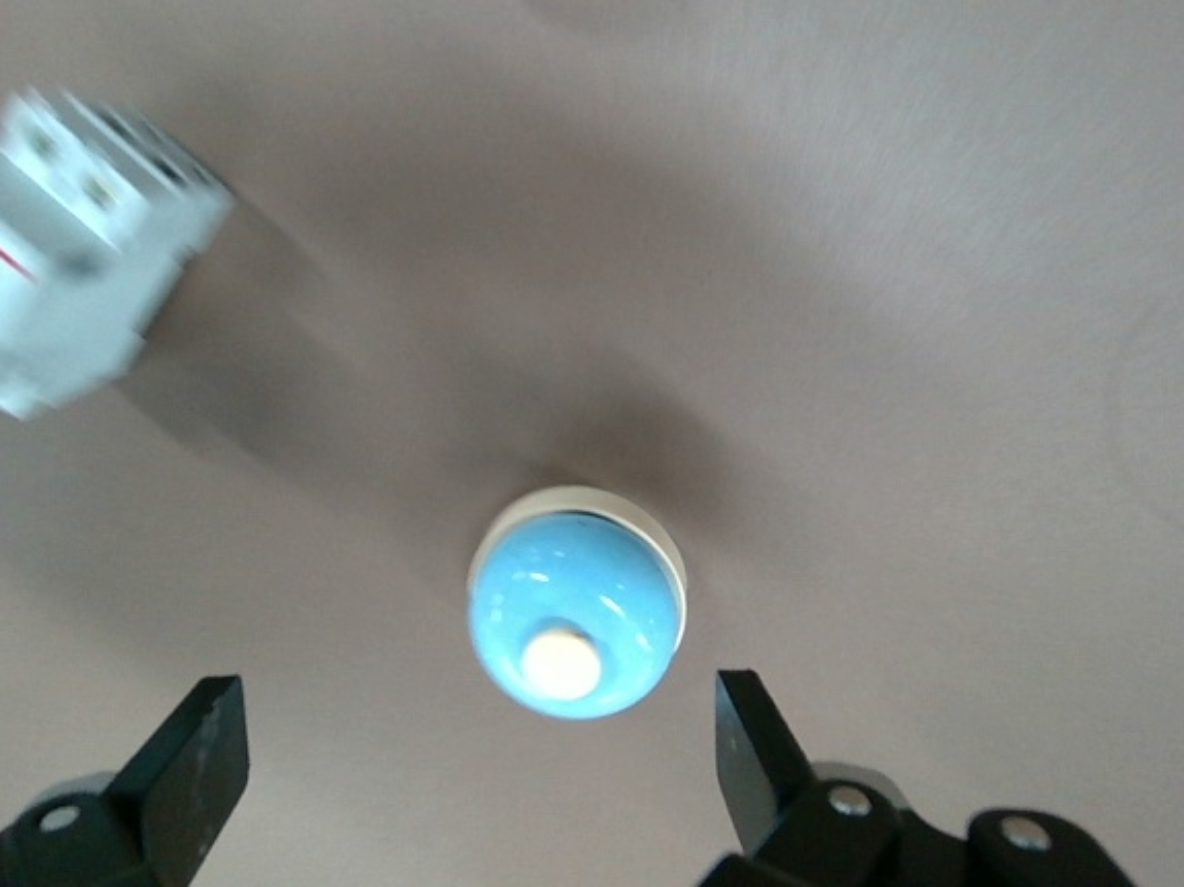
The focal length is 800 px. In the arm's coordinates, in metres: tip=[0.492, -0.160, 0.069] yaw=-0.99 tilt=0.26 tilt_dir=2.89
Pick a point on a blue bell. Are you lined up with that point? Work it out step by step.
Blue bell: at (574, 611)
Going straight down, the gripper lands at: (524, 571)
Gap right in the picture ≈ 0.013 m
Gap up in the picture ≈ -0.007 m
Picture right, in the arm's axes = (cos(yaw), sin(yaw)) = (cos(-0.99), sin(-0.99)) = (0.549, -0.836)
Picture up, in the arm's axes = (-sin(yaw), cos(yaw)) = (0.836, 0.549)
Move = gap right * picture right + gap up * picture up = 0.013 * (0.549, -0.836) + (-0.007) * (0.836, 0.549) = (0.001, -0.015) m
Goal = tip + move = (0.492, -0.160) + (0.001, -0.015) = (0.493, -0.175) m
Length of the move = sqrt(0.001^2 + (-0.015)^2) = 0.015 m
Lined up (within 0.02 m)? 0.015 < 0.02, so yes
